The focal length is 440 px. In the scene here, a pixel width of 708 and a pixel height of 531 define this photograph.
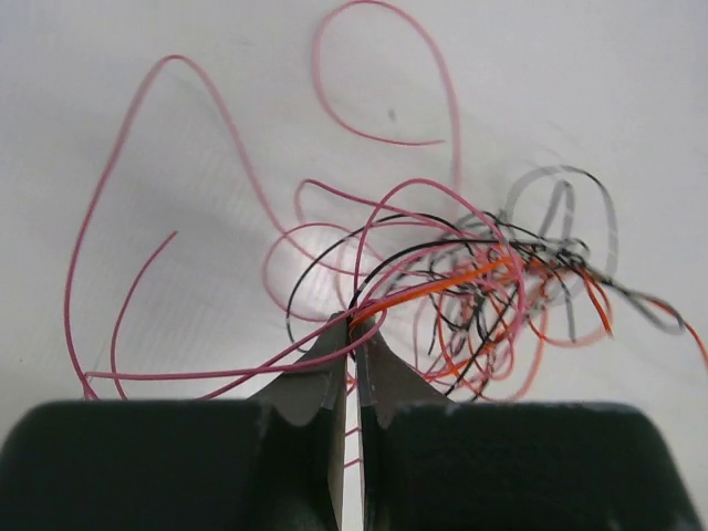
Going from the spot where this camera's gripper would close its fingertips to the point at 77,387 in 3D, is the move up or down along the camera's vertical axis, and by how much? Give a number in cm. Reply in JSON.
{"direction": "down", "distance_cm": 3.9}

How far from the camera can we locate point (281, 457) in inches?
1.65

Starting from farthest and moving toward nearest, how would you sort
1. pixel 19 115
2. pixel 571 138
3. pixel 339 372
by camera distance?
pixel 571 138
pixel 19 115
pixel 339 372

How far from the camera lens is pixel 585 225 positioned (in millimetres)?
273

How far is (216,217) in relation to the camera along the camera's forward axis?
219 millimetres

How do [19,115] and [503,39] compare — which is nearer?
[19,115]

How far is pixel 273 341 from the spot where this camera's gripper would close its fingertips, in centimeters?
9.6

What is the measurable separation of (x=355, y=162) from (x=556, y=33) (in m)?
0.147

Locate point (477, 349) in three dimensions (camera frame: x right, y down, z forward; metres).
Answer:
(0.083, 0.045, 0.265)

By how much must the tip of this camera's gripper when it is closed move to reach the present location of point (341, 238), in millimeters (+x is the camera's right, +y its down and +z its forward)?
(0, -38, 86)

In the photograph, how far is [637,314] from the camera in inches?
11.59

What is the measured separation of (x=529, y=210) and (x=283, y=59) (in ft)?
0.548

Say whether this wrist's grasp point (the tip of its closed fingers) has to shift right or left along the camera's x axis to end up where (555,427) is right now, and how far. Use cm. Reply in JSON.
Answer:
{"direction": "right", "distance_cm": 1.7}

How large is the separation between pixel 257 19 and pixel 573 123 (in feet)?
0.637

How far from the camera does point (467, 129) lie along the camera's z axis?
24.4 cm

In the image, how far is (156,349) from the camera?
0.729 ft

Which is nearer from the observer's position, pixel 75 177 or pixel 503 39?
pixel 75 177

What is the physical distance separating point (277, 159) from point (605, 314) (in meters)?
0.240

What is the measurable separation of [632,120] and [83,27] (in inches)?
12.35

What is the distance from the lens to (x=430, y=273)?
0.253 m

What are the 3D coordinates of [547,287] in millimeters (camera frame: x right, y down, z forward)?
(131, 7, 273)

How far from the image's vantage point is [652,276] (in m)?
0.292

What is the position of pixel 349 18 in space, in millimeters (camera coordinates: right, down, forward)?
(3, -135, 221)

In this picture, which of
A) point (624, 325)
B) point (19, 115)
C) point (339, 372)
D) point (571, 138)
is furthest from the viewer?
point (624, 325)

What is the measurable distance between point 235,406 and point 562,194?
281 millimetres

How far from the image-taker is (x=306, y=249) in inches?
9.14
